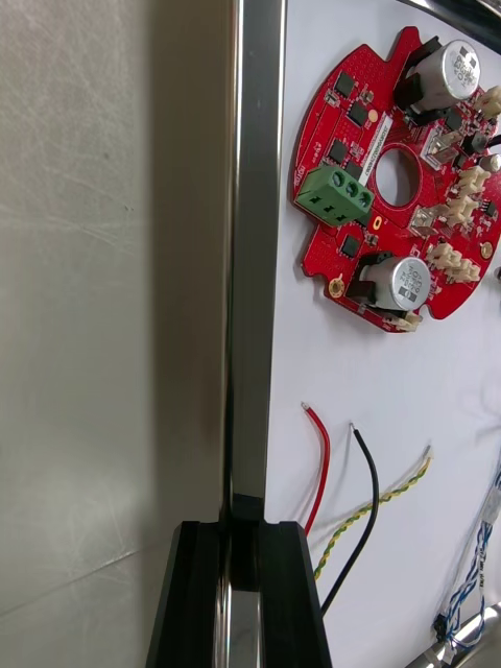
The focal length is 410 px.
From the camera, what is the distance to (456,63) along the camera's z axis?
0.363 ft

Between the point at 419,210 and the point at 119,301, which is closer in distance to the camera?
the point at 119,301

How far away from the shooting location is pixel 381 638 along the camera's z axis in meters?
0.208

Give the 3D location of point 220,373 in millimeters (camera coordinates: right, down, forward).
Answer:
(-6, 12, 123)

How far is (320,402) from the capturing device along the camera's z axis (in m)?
0.147

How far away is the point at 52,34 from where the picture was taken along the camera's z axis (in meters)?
0.084

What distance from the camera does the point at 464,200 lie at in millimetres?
130

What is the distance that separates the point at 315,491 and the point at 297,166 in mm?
115

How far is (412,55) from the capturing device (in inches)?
4.74

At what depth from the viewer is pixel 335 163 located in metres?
0.116

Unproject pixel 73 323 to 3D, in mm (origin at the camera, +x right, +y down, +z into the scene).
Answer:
(-40, -3, 98)

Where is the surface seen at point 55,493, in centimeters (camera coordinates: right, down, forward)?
(-4.7, 4.1, 10.4)

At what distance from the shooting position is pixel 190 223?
0.108 metres

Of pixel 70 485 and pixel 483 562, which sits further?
pixel 483 562

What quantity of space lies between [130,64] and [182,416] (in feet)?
0.294

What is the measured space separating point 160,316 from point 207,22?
0.074 meters

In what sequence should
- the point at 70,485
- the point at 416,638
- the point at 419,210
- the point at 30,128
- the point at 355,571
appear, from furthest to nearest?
the point at 416,638
the point at 355,571
the point at 419,210
the point at 70,485
the point at 30,128

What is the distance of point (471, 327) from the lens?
0.190m

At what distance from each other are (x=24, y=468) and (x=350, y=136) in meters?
0.123

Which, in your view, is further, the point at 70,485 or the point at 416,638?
the point at 416,638

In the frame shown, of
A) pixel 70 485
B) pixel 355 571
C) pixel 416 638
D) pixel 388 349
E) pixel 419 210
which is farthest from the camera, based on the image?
pixel 416 638

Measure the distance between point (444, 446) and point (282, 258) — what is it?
5.47 inches
